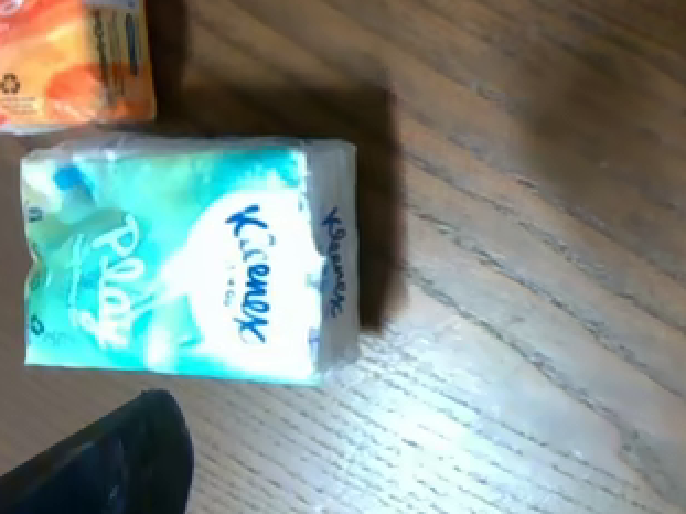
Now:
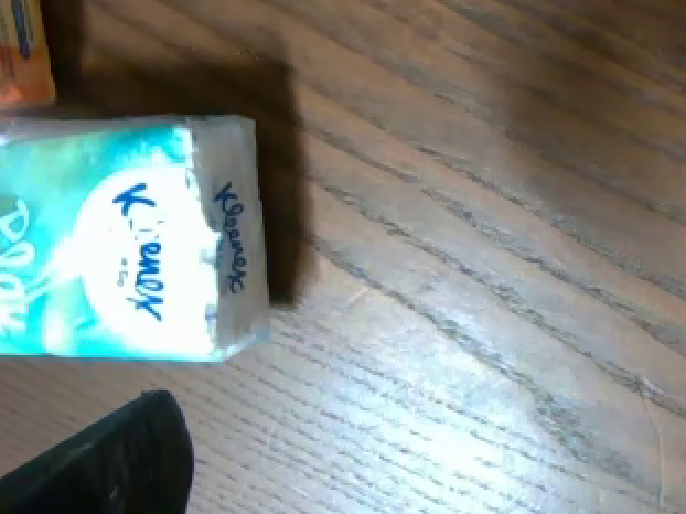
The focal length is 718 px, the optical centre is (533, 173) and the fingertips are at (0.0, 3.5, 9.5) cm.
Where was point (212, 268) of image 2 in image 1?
[317, 291]
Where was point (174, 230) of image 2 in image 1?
[283, 253]
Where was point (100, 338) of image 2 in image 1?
[202, 357]
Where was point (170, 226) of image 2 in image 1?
[280, 248]
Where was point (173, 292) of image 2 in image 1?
[278, 314]
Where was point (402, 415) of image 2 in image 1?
[484, 446]
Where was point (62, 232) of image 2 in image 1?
[172, 250]
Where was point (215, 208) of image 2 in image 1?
[322, 232]
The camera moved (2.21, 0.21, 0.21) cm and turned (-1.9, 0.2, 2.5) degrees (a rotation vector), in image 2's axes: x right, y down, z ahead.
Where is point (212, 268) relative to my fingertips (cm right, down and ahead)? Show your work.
Same point in image 1: (317, 291)
Lens distortion: small
Without the rotation = (317, 291) rotated by (1.9, -0.2, -2.5) degrees = (320, 276)
Shift in x = 320 - 212 = 108 px
Pixels from centre = 320 - 533 = -213 px
Depth = (focal length · move right - pixels from centre · move ahead) / shift = (718 · 2.21 - (-213) · 0.21) / 108 = (1586.78 - (-44.73)) / 108 = 1631.51 / 108 = 15.1 cm
Right of the camera = (x - centre x) · depth / focal length = (212 - 533) · 15.1 / 718 = -6.8 cm
Down from the camera = (y - centre y) · depth / focal length = (268 - 173) · 15.1 / 718 = 2.0 cm
Offset = (right, down, depth) - fingertips = (-6.8, 2.0, 15.1) - (0.0, 3.5, 9.5) = (-6.8, -1.5, 5.6) cm
Between the fingers? no
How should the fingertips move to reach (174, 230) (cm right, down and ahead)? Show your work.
Same point in image 1: (283, 253)
Lens distortion: small
Without the rotation = (283, 253) rotated by (1.9, -0.2, -2.5) degrees = (284, 240)
Shift in x = 284 - 174 = 110 px
Pixels from centre = 284 - 533 = -249 px
Depth = (focal length · move right - pixels from centre · move ahead) / shift = (718 · 2.21 - (-249) · 0.21) / 110 = (1586.78 - (-52.29)) / 110 = 1639.07 / 110 = 14.9 cm
Right of the camera = (x - centre x) · depth / focal length = (174 - 533) · 14.9 / 718 = -7.5 cm
Down from the camera = (y - centre y) · depth / focal length = (230 - 173) · 14.9 / 718 = 1.2 cm
Offset = (right, down, depth) - fingertips = (-7.5, 1.2, 14.9) - (0.0, 3.5, 9.5) = (-7.5, -2.3, 5.4) cm
Between the fingers? no
